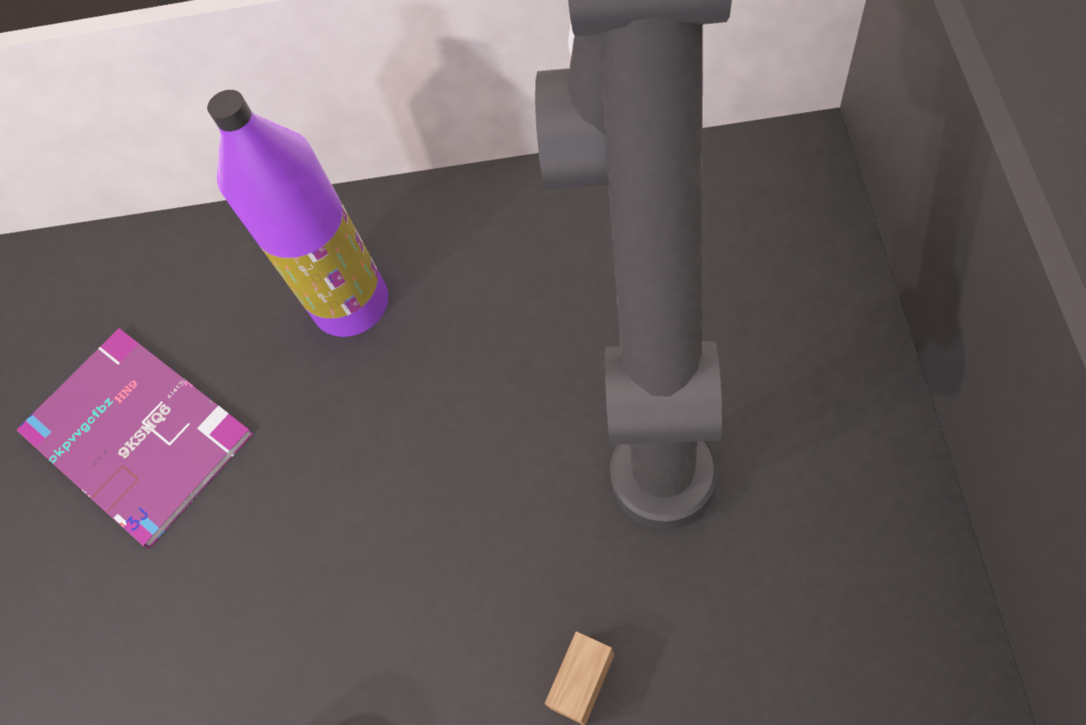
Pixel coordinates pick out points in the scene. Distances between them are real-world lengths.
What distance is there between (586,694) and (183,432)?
1.627ft

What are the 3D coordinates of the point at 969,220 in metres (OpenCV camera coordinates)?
(0.343, -0.114, 0.708)

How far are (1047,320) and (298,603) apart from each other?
2.205 feet

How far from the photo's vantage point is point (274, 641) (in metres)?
0.818

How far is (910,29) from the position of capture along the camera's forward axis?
2.544ft

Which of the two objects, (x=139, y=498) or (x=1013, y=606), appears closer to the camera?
(x=1013, y=606)

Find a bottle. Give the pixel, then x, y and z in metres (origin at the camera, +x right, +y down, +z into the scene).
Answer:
[296, 217], at (-0.218, -0.128, 0.778)

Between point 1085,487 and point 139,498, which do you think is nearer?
point 1085,487

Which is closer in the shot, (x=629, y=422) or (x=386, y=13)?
(x=629, y=422)

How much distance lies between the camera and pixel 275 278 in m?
1.007

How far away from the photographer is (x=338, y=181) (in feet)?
3.464

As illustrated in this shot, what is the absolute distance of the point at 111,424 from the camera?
3.058ft

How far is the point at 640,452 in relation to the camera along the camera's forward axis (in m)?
0.719

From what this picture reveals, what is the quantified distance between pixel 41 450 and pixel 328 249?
39.5 cm

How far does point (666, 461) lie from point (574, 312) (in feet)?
0.879

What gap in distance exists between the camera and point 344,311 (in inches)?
36.07

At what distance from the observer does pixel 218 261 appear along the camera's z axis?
3.372 feet

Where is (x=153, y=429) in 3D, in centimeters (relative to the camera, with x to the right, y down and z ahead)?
(-40.9, 7.0, 92.3)
